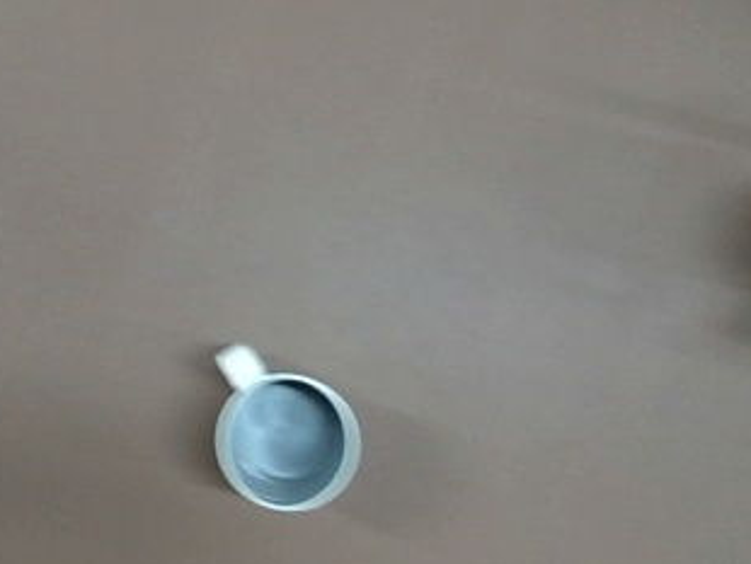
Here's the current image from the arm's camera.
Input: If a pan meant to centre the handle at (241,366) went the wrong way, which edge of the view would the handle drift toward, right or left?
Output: left
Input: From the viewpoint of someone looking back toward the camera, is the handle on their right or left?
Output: right
